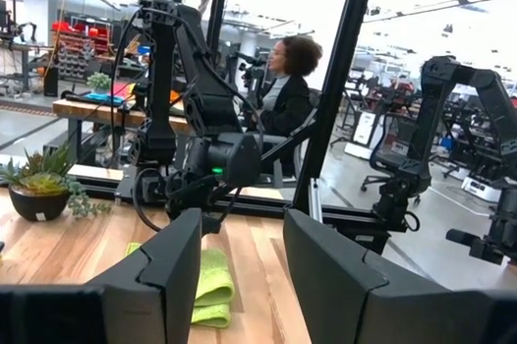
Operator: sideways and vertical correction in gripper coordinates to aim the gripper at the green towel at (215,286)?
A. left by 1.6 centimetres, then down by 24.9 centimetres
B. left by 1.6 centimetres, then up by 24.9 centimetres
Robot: A.
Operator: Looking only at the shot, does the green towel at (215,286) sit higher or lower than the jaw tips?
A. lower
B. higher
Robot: A.
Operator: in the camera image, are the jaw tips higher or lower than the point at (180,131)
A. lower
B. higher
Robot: A.
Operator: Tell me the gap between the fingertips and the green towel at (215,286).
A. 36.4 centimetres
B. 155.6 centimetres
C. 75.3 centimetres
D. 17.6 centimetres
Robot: A.
